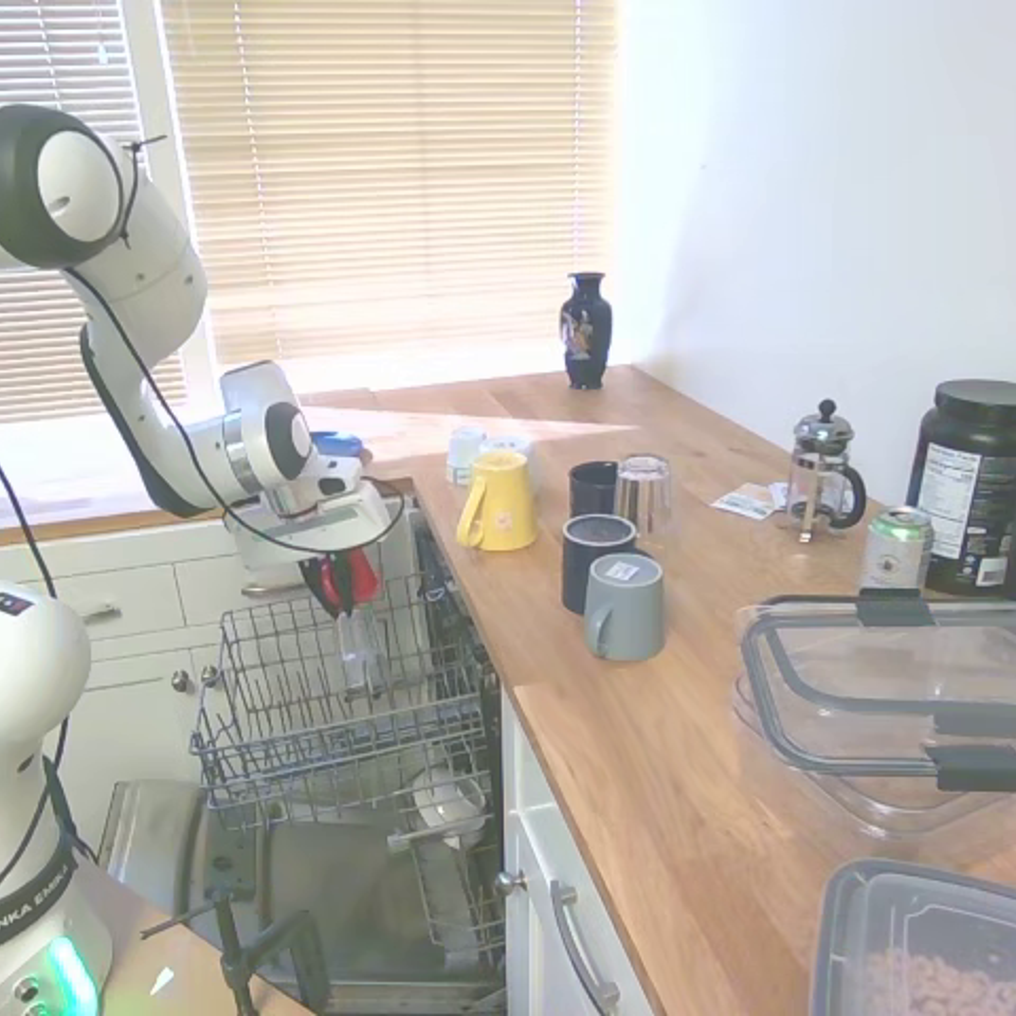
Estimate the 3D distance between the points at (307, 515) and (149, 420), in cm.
25.6
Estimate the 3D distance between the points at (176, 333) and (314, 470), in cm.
30.1
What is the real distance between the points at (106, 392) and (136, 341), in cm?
8.9
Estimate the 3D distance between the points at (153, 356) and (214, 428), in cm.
14.9
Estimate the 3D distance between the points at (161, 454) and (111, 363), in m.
0.138
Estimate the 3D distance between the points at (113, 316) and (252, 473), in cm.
23.4
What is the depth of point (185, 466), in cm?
88.6
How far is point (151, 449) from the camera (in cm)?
86.2
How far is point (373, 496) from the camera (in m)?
1.031
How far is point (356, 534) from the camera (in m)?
1.042
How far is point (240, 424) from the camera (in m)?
0.886
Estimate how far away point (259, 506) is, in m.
1.051
